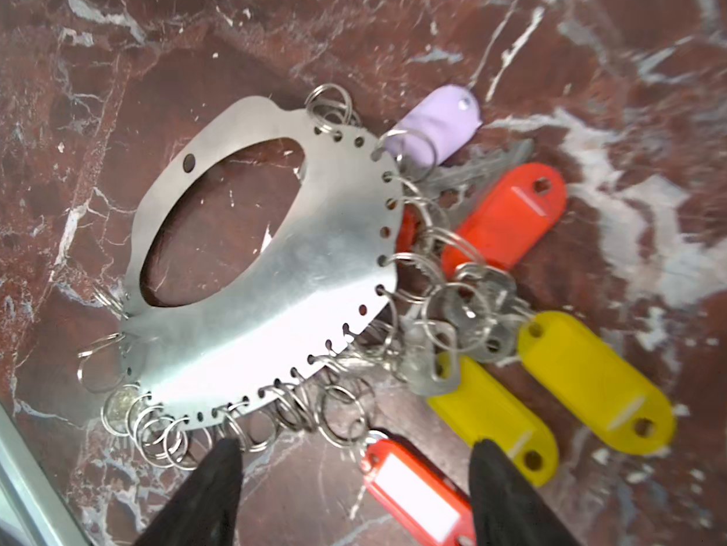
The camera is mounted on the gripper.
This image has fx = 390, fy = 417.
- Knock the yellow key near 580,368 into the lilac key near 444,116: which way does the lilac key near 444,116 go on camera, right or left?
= left
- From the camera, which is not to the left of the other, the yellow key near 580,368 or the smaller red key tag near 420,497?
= the yellow key
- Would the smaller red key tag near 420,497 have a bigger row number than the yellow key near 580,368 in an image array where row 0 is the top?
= yes
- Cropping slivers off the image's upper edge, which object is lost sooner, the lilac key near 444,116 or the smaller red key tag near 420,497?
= the lilac key
